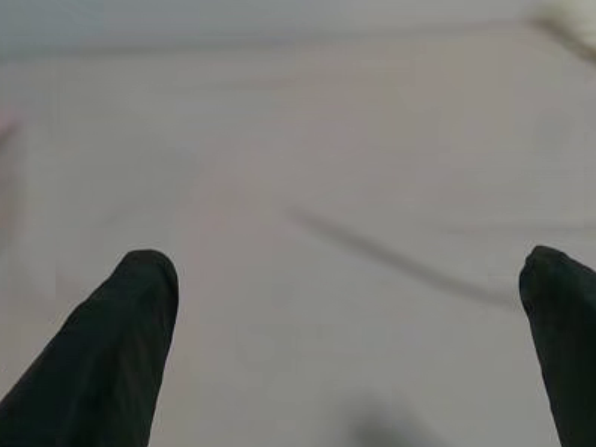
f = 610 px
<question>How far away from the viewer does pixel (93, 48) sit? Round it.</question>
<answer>96 cm.</answer>
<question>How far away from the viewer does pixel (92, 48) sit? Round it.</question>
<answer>96 cm.</answer>
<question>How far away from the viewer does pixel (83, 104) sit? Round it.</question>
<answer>84 cm.</answer>
